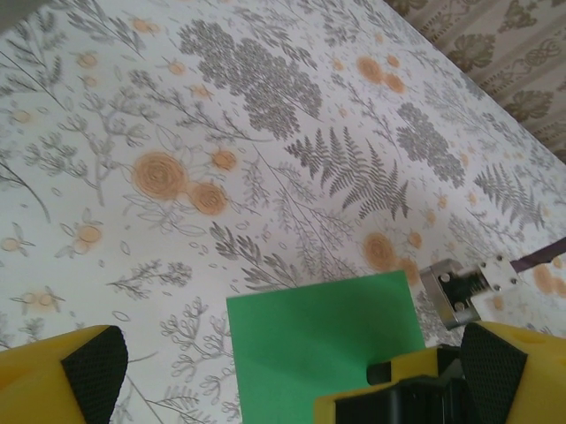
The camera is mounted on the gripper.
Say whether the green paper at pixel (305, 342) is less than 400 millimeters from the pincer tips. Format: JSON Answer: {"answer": true}
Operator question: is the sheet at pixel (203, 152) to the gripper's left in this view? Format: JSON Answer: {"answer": true}
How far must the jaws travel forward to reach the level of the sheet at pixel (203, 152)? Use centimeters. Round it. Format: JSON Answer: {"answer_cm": 21}
